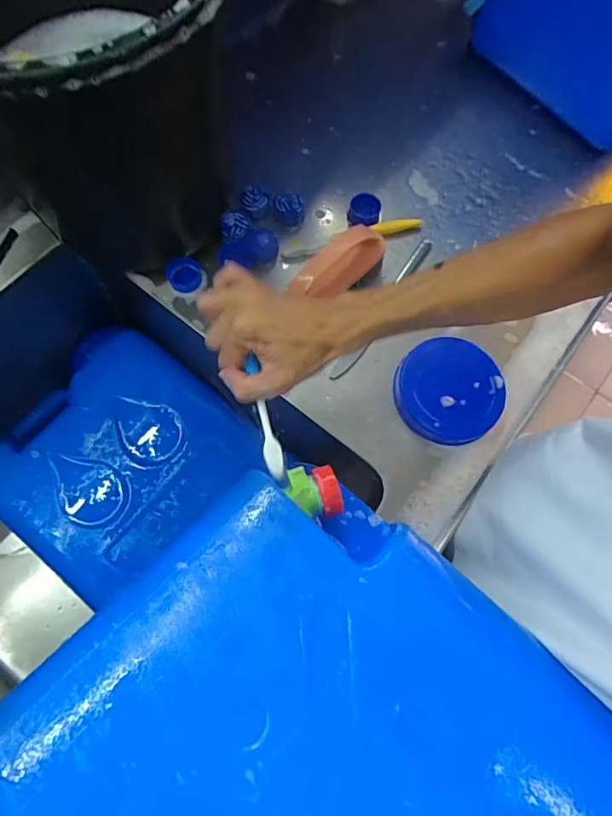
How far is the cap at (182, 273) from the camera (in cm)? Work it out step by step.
Edge pixels: (165, 275), (203, 275)
Physical size across the line of sight ≈ 4.7 cm
Size in pixels = 203 − 165 = 38 px
Focal length ≈ 480 px
Distance = focal length × physical size ÷ size in pixels = 480 × 4.7 ÷ 38 = 59.4 cm
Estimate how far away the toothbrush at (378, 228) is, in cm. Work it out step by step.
Edge pixels: (280, 258), (421, 220)
Physical size across the line of sight ≈ 18.5 cm
Size in pixels = √((421 − 280)² + (258 − 220)²) = 146 px
Distance = focal length × physical size ÷ size in pixels = 480 × 18.5 ÷ 146 = 60.8 cm
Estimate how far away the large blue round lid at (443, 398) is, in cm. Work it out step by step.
Edge pixels: (392, 391), (506, 391)
Physical size across the line of sight ≈ 12.8 cm
Size in pixels = 506 − 392 = 114 px
Distance = focal length × physical size ÷ size in pixels = 480 × 12.8 ÷ 114 = 53.9 cm
